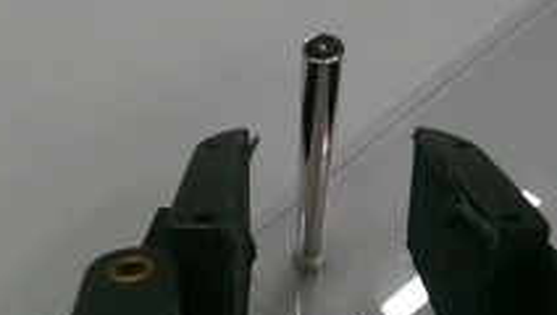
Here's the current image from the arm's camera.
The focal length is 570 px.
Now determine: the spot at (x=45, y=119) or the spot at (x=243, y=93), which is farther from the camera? the spot at (x=243, y=93)
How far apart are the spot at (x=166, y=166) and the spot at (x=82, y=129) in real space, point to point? approx. 3.1 cm
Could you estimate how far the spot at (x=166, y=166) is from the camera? approx. 18.6 cm
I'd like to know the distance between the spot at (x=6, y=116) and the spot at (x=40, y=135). approx. 1.4 cm
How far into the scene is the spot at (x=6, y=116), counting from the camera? approx. 18.4 cm
